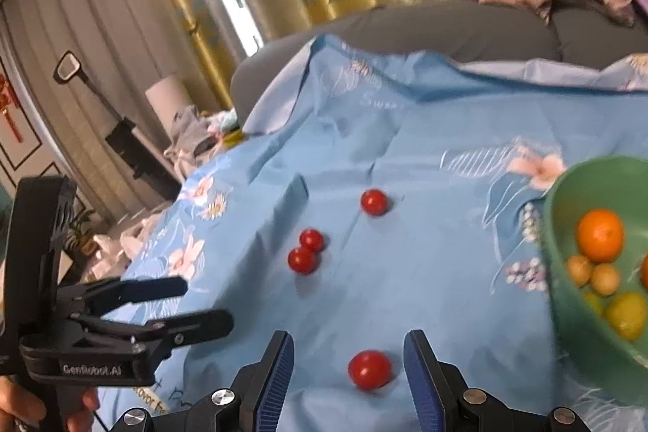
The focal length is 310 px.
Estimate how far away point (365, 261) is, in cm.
30.0
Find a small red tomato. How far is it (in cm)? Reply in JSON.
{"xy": [368, 370], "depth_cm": 19.6}
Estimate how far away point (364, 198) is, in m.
0.336
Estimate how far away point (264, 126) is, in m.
0.676
